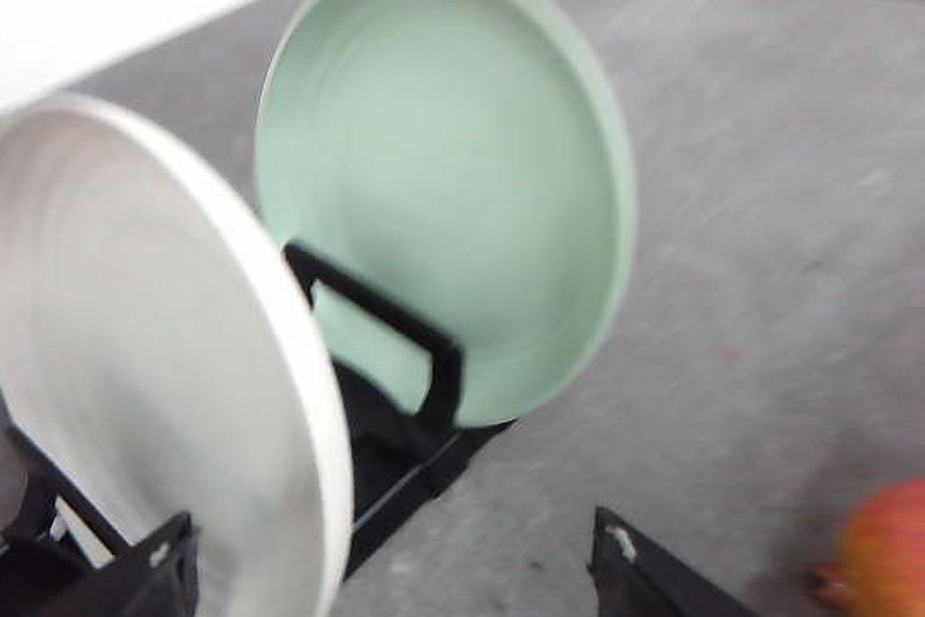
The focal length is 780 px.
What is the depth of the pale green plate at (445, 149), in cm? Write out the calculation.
Physical size ~ 18.9 cm
Edges: (302, 11), (611, 318)
Size in pixels = sqrt((611 - 302)**2 + (318 - 11)**2) = 436 px
Depth = focal length * physical size / size in pixels = 780 * 18.9 / 436 = 33.8 cm
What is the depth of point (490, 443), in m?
0.380
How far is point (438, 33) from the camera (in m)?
0.322
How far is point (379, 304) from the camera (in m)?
0.342
